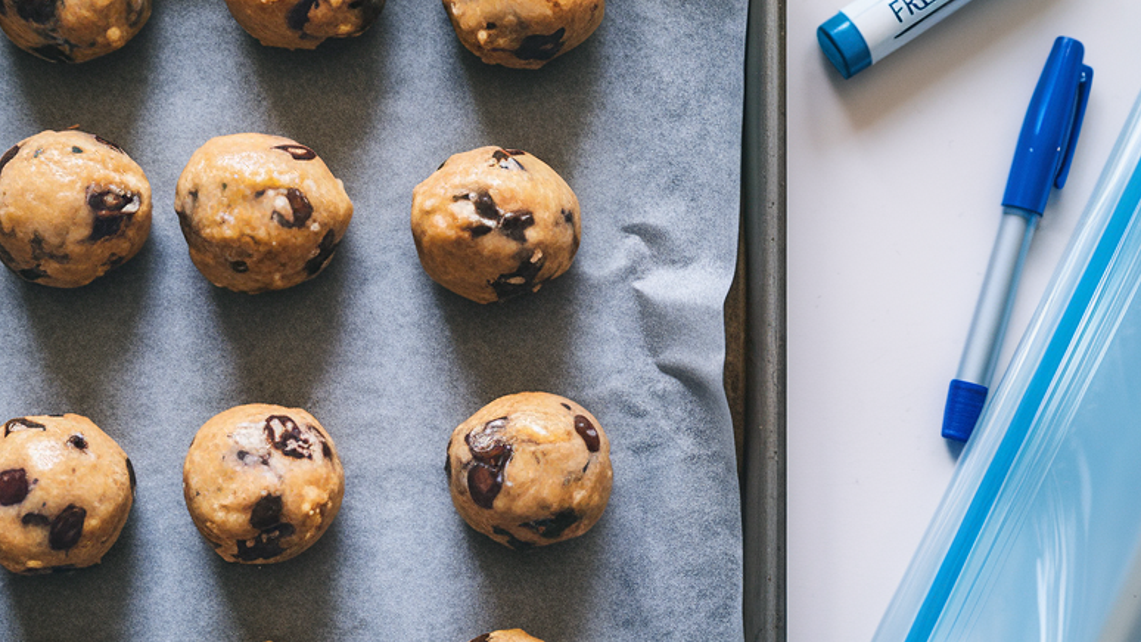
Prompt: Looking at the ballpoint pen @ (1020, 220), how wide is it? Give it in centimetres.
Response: 1.1

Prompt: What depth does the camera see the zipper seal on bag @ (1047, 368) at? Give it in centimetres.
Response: 36.5

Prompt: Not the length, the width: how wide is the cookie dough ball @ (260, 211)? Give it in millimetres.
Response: 47

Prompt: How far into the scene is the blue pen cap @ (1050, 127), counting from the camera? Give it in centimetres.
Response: 39.6

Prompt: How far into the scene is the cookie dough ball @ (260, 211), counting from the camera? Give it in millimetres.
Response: 362

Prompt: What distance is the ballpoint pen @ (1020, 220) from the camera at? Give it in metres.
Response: 0.397

